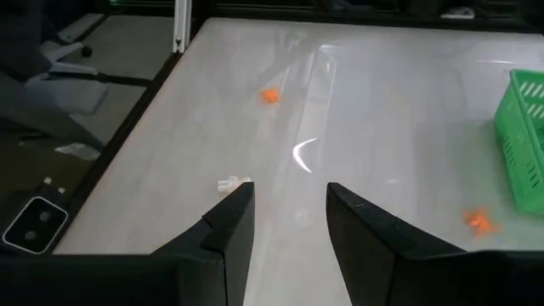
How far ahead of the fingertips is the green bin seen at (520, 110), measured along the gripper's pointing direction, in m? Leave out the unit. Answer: 0.164
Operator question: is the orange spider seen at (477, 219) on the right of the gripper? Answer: Yes.
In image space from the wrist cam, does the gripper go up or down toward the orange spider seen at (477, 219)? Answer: down
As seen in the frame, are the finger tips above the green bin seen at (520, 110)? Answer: No.
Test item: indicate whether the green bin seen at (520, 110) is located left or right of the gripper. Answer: right
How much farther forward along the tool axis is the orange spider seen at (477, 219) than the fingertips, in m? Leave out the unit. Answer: 0.117
